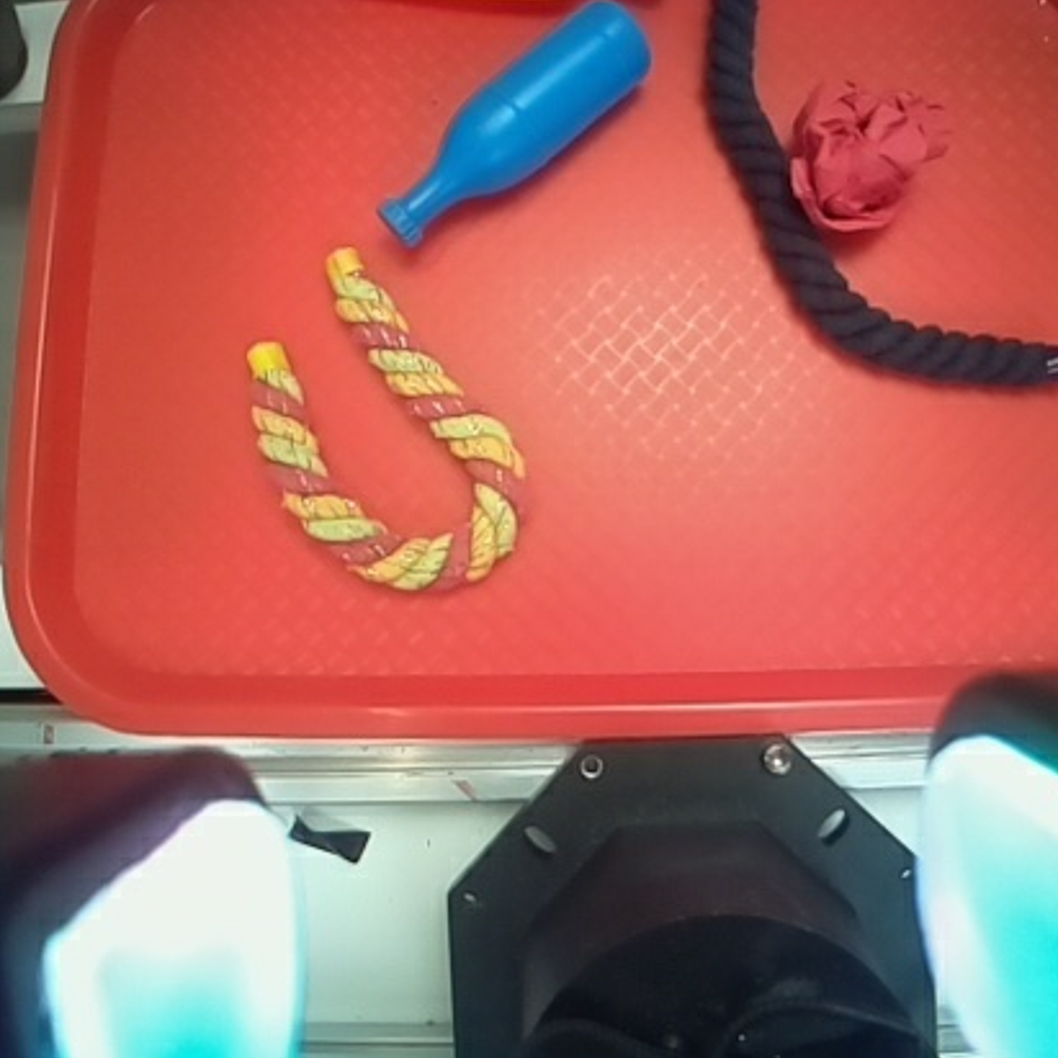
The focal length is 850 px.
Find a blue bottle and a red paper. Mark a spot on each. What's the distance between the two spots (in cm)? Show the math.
Blue bottle: at (521, 114), depth ≈ 28.6 cm
Red paper: at (863, 153), depth ≈ 26.9 cm
Offset in the image plane ≈ 11.3 cm
Depth offset = 28.6 − 26.9 = 1.7 cm
Distance = √(offset in the image plane² + depth offset²) = √(11.3² + 1.7²) = 11.4 cm
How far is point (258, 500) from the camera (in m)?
0.291
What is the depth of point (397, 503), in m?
0.292
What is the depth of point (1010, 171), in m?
0.312
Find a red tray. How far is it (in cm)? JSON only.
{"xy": [117, 598], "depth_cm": 28.7}
